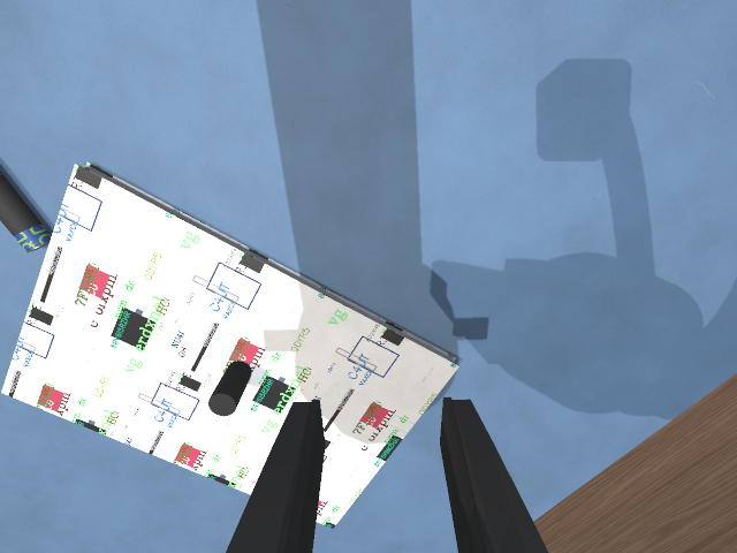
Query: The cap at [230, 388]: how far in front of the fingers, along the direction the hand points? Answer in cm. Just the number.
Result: 8.8
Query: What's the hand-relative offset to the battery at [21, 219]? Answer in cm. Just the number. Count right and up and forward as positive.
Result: (-18.7, +0.8, +12.4)
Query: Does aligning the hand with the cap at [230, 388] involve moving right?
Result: Nope.
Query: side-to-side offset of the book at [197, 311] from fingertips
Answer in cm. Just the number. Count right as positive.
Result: -10.4
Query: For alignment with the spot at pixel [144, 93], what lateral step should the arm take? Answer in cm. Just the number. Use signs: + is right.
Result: -11.7
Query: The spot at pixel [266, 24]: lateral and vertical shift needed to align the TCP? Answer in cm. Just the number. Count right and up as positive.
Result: (-5.3, +9.7)
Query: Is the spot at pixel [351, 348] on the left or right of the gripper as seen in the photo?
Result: left
